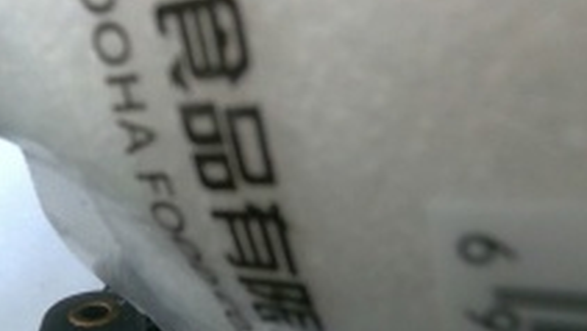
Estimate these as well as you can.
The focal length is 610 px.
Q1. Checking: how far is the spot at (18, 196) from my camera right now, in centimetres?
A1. The camera is 32.1 cm from the spot at (18, 196).

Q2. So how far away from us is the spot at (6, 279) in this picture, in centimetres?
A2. It's 27.5 cm away.

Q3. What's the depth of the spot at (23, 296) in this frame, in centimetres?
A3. Approximately 26.4 cm.

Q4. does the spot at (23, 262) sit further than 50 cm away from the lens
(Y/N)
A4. N

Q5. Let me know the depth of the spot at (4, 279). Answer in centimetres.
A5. I'd estimate 27.6 cm.

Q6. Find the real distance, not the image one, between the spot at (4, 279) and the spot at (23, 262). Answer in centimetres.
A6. approx 1.1 cm

